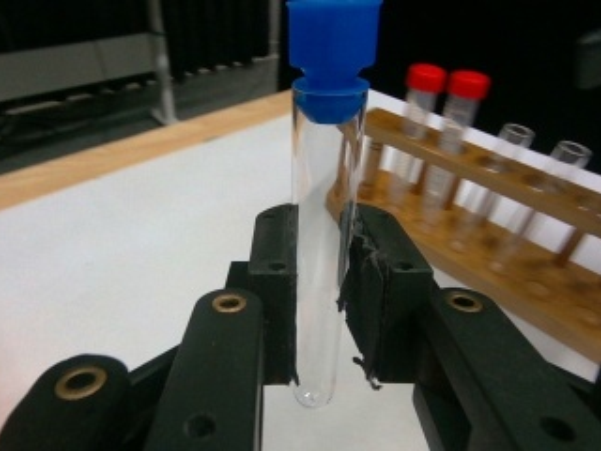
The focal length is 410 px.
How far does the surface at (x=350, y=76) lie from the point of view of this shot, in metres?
0.063 metres.
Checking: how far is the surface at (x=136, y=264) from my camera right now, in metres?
That's 0.292 metres.
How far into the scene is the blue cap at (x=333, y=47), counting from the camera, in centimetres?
Looks like 6.0 centimetres.
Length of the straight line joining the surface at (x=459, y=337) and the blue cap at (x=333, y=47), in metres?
Approximately 0.048 metres.
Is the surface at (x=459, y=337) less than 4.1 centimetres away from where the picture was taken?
Nope
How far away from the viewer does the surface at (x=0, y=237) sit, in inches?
11.9 inches.
